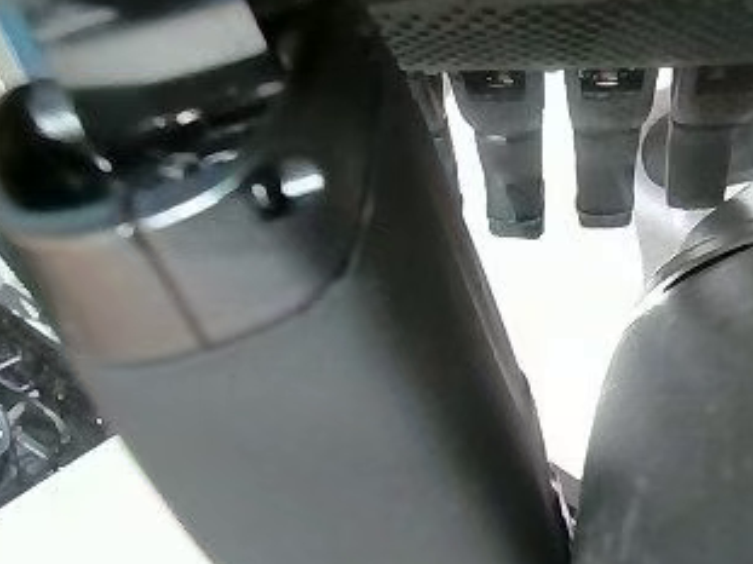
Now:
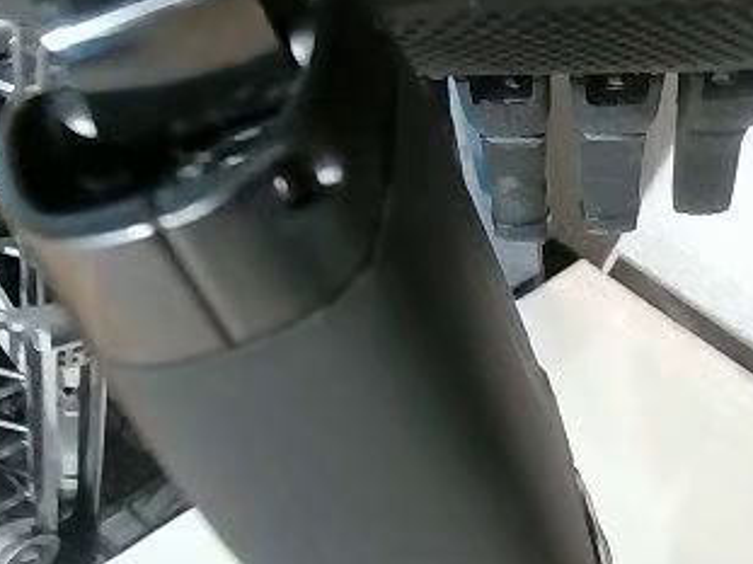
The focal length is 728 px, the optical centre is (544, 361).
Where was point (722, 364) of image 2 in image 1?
hidden
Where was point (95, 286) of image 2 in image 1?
on the gripper
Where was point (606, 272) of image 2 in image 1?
hidden
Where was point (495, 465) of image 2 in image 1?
on the gripper
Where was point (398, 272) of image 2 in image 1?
on the gripper
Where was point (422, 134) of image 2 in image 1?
on the gripper
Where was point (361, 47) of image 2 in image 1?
on the gripper
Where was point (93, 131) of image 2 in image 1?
on the gripper
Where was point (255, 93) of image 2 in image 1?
on the gripper
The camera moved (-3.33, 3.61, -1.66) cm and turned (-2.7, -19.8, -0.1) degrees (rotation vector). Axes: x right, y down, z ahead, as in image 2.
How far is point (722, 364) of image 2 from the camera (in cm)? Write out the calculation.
Same point in image 1: hidden, so can't triangulate
Depth ≈ 79.4 cm
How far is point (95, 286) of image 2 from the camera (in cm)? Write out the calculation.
Same point in image 1: it moves with the camera, so can't triangulate
Depth ≈ 5.1 cm
